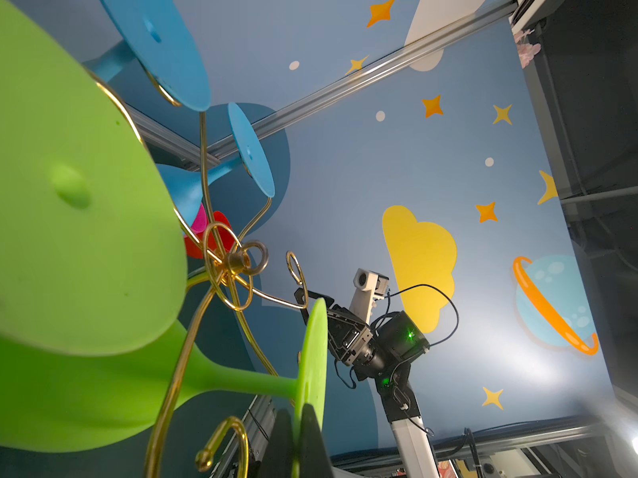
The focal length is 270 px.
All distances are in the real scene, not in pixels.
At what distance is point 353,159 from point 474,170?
1.037 feet

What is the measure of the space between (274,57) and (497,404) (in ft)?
3.304

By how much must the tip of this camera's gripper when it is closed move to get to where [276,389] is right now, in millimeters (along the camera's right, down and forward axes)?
(-7, -3, 14)

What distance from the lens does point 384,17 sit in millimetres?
619

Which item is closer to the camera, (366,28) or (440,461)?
(366,28)

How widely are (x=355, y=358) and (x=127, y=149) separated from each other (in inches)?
17.22

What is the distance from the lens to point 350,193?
2.642 ft

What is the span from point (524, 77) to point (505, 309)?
549mm

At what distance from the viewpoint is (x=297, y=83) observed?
27.93 inches

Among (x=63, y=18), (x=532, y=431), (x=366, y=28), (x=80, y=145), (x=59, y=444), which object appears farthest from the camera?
(x=532, y=431)

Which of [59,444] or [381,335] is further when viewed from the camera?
[381,335]

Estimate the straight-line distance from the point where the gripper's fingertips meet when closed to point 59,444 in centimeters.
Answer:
10.3

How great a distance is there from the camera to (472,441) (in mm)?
751

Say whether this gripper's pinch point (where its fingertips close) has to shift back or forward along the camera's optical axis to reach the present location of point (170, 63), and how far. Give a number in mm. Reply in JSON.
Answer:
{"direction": "forward", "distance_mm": 41}

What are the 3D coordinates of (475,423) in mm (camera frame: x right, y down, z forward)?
(447, 500, 781)

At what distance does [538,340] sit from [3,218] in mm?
1002

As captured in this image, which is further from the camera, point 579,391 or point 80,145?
point 579,391

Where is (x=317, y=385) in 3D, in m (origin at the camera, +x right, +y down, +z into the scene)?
(-0.001, 0.065, 0.122)

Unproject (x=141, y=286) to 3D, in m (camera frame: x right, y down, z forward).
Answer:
(-0.045, 0.011, 0.063)

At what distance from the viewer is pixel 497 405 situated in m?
0.776

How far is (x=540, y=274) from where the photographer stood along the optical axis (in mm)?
765

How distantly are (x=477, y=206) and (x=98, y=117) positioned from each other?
851mm

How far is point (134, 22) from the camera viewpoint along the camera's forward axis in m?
0.109

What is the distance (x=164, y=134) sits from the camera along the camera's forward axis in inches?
23.75

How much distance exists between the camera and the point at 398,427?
1.493 ft

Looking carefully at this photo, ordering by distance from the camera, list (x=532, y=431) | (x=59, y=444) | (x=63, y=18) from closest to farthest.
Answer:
(x=59, y=444)
(x=63, y=18)
(x=532, y=431)

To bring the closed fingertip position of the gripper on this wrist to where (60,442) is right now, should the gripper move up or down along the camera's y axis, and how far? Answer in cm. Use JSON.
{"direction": "down", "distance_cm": 2.0}
